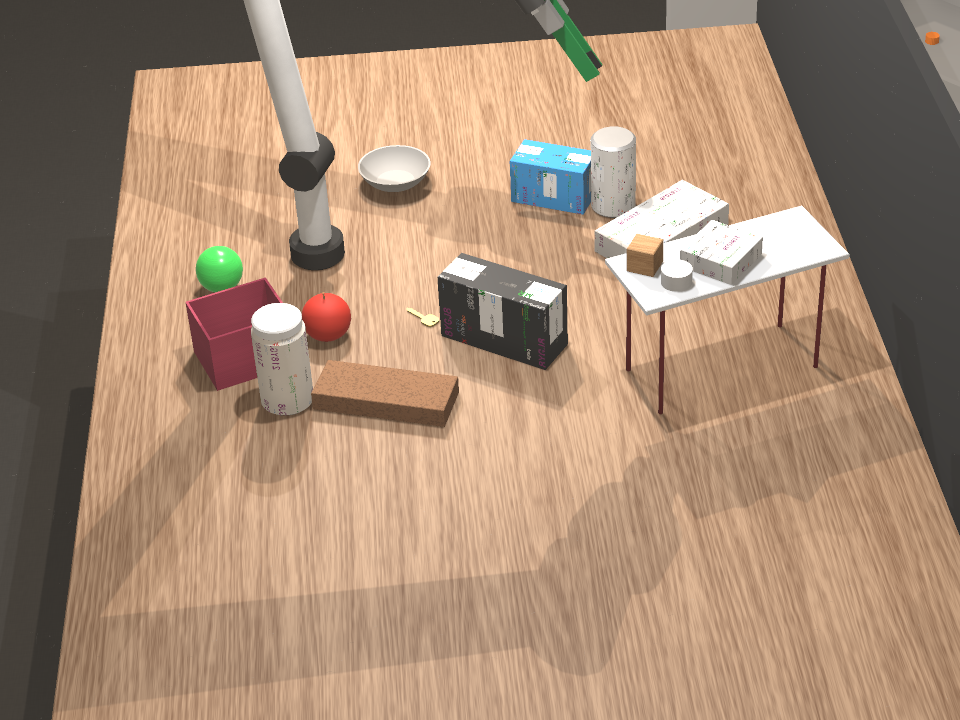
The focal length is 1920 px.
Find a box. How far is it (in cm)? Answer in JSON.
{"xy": [662, 218], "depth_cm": 276.4}
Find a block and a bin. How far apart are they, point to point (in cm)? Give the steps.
Block: at (644, 255), depth ≈ 239.2 cm
Bin: at (228, 331), depth ≈ 263.1 cm
Gap in the image plane ≈ 55.8 cm
Depth gap = 263.1 - 239.2 = 23.9 cm
Straight-line distance = √(gap in the image plane² + depth gap²) = √(55.8² + 23.9²) = 60.7 cm
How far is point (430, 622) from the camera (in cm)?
221.0
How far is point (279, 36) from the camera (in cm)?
255.9
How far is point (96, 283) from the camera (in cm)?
380.9
